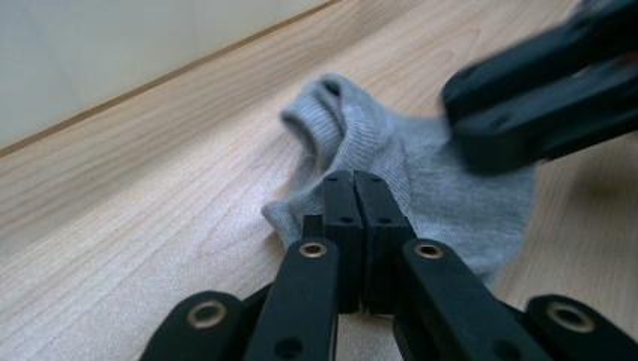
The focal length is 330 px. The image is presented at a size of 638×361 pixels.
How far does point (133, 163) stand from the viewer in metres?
0.128

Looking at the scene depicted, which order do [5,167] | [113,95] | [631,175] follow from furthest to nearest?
[631,175] > [113,95] > [5,167]

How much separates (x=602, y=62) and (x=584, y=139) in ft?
0.117

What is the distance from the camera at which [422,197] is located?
11.6cm

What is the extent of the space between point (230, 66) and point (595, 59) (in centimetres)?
15.2

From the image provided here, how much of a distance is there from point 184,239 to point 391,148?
0.080m

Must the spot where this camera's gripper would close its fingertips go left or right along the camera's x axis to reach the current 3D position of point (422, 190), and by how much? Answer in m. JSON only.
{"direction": "right", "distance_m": 0.027}

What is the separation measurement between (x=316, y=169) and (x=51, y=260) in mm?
91

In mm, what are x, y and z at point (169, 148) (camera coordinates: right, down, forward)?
(-62, -14, 135)

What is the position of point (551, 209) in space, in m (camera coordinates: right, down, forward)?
(0.106, 0.013, 0.149)

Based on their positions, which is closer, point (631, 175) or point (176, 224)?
point (176, 224)

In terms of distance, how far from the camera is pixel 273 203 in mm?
121

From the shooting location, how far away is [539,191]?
154 millimetres

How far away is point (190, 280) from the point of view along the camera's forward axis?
0.105 m

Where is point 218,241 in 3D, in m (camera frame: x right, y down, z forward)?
(-0.035, 0.021, 0.115)

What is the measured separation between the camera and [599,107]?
0.083 meters

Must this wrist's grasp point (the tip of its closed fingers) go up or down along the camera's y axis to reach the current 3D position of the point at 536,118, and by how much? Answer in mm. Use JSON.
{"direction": "up", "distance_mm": 24}

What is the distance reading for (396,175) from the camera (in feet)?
0.377

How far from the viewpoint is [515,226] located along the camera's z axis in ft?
0.359

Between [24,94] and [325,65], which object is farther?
[325,65]

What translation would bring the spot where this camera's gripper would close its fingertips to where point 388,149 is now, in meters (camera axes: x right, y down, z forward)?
(0.015, -0.019, 0.003)

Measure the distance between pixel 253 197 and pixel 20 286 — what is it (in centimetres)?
7.5

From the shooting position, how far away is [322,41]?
0.662 feet

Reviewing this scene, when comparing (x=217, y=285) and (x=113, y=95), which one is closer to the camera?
(x=217, y=285)

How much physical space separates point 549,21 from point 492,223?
10.35 inches

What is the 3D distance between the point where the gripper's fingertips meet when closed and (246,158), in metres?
0.050

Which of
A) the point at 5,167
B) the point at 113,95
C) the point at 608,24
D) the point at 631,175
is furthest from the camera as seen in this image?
the point at 631,175
